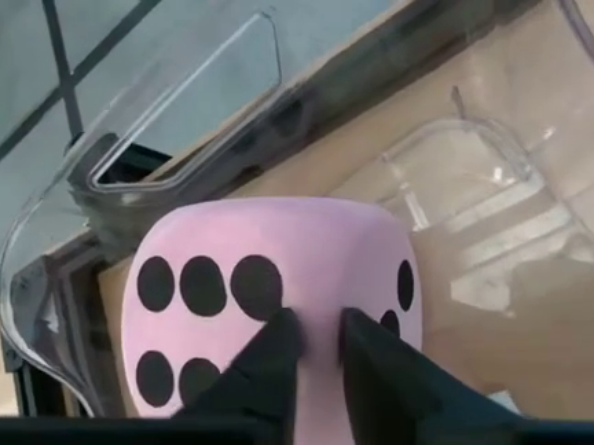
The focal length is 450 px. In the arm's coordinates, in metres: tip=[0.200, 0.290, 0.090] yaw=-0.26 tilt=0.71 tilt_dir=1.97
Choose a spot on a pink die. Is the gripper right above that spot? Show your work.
Pink die: at (241, 258)
Where the gripper would land: (309, 330)
Offset right in the image ≈ -0.018 m
Offset up in the image ≈ 0.019 m
Image right, in the arm's axes = (cos(yaw), sin(yaw)) = (cos(-0.26), sin(-0.26)) = (0.966, -0.257)
Image up, in the arm's axes = (-sin(yaw), cos(yaw)) = (0.257, 0.966)
Move = offset right · image right + offset up · image up = -0.018 · (0.966, -0.257) + 0.019 · (0.257, 0.966) = (-0.013, 0.023) m
Goal = tip + move = (0.200, 0.290) + (-0.013, 0.023) = (0.187, 0.313) m
Length of the move = √((-0.013)² + 0.023²) = 0.026 m
Lined up (within 0.02 m)? 0.026 ≥ 0.02, so no
